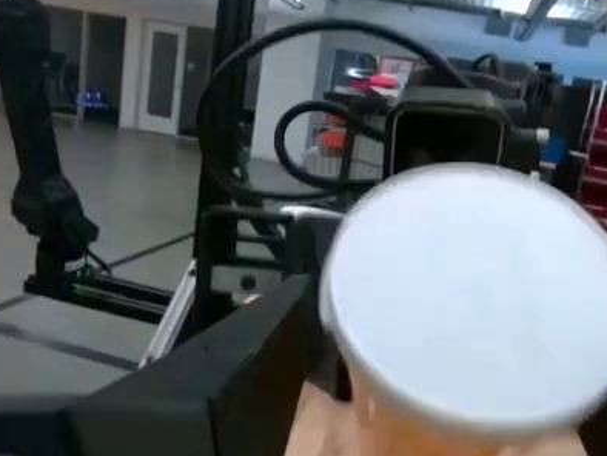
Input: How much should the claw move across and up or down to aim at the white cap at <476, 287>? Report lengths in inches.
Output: 0.2 to the right, then 0.8 up
